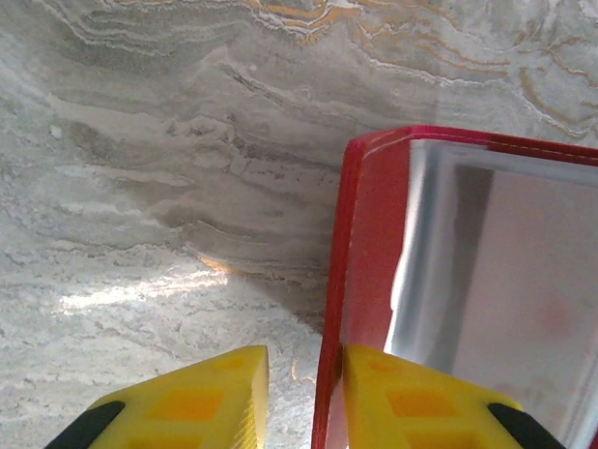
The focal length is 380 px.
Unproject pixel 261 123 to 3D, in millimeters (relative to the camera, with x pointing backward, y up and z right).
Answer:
(-111, 30, -11)

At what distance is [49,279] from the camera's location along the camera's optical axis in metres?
0.105

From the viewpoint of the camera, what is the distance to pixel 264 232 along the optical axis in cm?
12.4

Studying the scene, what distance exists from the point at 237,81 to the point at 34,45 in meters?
0.048

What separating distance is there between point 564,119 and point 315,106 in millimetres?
113

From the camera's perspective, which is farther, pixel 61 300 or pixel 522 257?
pixel 522 257

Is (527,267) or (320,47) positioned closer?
(320,47)

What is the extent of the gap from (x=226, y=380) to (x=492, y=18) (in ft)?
0.455

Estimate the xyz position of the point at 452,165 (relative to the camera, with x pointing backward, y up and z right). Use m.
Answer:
(-0.132, 0.021, 0.054)

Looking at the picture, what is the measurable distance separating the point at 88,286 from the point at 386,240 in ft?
0.307

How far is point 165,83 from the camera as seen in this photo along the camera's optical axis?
99mm

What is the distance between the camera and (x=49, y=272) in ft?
0.342

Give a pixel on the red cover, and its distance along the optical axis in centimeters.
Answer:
(368, 233), 11.4 centimeters

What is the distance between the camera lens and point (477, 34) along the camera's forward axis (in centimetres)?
12.7

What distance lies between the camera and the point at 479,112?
0.455ft

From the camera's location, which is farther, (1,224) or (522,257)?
(522,257)

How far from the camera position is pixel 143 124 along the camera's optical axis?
0.100m

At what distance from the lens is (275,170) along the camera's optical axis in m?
0.118
